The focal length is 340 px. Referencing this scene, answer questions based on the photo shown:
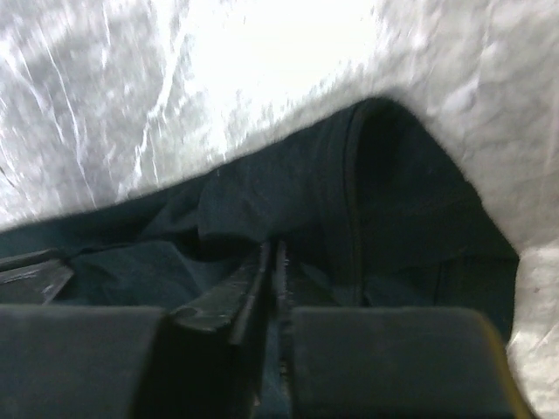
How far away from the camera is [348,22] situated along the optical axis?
0.113m

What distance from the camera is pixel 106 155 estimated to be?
0.195 meters

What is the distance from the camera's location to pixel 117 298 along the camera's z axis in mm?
213

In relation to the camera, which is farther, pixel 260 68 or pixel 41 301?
pixel 41 301

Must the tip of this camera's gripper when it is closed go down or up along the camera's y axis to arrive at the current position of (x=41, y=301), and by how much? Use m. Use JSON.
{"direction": "down", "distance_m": 0.032}

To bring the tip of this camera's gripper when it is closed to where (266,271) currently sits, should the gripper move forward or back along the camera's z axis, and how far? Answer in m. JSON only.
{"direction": "back", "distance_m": 0.032}

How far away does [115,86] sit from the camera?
0.547 ft

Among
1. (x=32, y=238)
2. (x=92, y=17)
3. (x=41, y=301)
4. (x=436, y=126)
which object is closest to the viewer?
(x=436, y=126)

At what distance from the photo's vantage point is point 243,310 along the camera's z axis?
86 millimetres

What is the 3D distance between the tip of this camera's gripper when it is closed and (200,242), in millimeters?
37

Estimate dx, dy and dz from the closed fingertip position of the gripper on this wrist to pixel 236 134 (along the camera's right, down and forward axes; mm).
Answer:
(-17, -51, 3)

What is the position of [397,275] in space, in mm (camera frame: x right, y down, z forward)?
(43, 26, 132)

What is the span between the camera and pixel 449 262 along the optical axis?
4.93 inches

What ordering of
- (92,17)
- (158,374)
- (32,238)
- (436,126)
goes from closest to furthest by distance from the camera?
(158,374)
(436,126)
(92,17)
(32,238)

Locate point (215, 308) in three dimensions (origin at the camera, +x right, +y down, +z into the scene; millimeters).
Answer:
(-16, 23, 79)

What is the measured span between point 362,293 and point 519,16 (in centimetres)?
10.5

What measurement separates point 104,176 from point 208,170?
81 millimetres

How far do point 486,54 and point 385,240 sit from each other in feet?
0.221

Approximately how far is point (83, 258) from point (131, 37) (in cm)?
12.9

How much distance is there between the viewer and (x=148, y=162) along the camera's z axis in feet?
0.604

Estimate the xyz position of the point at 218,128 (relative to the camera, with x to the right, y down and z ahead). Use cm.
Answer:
(-3.1, -3.6, 15.5)

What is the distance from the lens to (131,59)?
0.155m

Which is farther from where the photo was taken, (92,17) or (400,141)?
(92,17)

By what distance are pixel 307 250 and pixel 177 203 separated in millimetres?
75

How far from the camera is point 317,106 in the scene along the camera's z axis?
13.2 centimetres

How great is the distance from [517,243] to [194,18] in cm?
15.0
